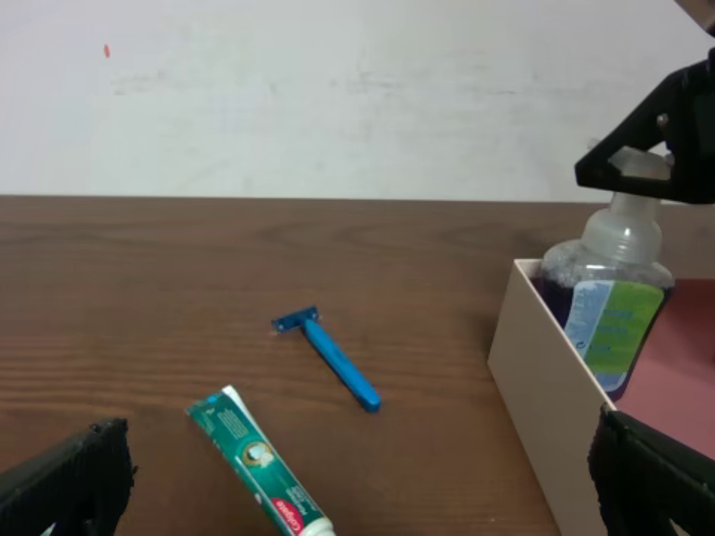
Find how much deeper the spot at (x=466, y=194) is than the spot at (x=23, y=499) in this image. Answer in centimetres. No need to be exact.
57 centimetres
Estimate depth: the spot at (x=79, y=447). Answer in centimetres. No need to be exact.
8 centimetres
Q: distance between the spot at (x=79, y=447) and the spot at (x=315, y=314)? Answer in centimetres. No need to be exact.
32 centimetres
